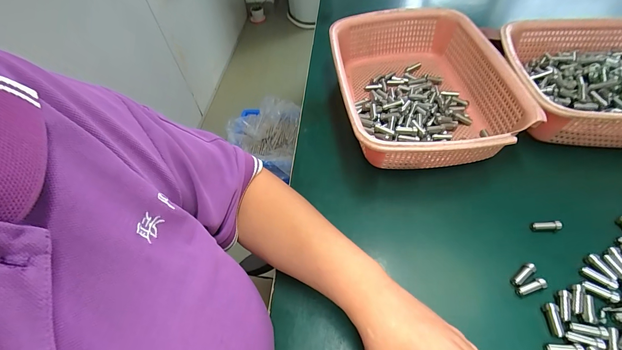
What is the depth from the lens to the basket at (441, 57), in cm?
42.1
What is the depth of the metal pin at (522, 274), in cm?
29.4
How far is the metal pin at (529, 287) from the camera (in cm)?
28.6
